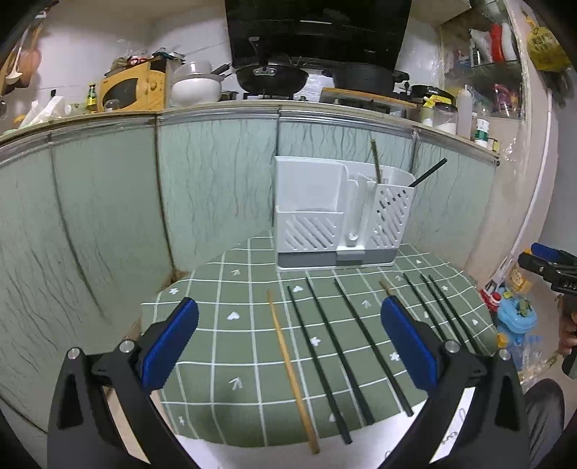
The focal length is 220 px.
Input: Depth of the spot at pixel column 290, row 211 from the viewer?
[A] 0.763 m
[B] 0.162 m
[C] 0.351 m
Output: [C]
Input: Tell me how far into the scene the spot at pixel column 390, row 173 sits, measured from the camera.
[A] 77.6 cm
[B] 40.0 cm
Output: [B]
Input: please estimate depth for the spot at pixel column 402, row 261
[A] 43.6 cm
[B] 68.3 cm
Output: [A]
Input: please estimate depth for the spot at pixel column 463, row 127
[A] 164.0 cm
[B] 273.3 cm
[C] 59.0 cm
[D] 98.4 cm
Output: [C]
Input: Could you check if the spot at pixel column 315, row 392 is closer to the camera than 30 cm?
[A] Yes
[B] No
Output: [A]
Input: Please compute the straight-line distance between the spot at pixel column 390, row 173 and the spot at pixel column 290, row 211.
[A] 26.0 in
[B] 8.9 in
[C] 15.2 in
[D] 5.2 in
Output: [B]
